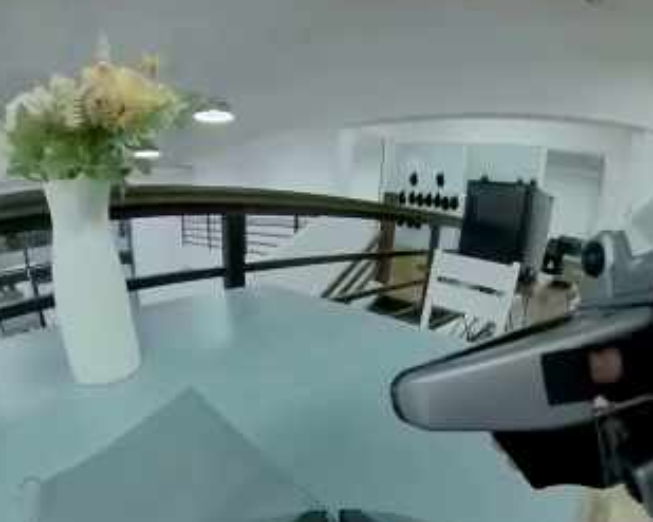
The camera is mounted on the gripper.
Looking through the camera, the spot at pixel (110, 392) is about 31 cm away.
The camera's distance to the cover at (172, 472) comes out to 20 cm.
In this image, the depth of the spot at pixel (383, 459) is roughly 24 cm.
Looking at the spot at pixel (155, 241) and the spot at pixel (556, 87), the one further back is the spot at pixel (155, 241).
